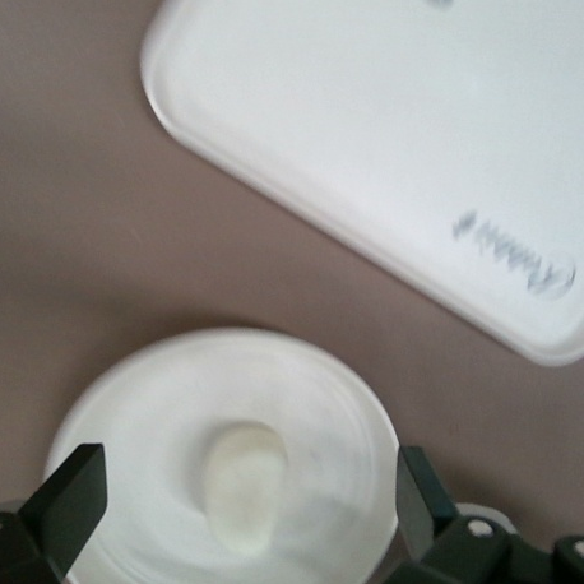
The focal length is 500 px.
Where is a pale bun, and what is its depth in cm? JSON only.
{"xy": [244, 481], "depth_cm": 28.1}
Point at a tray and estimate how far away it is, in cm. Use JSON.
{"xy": [430, 144], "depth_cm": 26.8}
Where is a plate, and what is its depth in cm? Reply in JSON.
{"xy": [125, 412], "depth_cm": 26.5}
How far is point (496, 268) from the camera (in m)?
0.290
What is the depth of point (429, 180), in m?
0.272
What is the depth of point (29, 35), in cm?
23.4
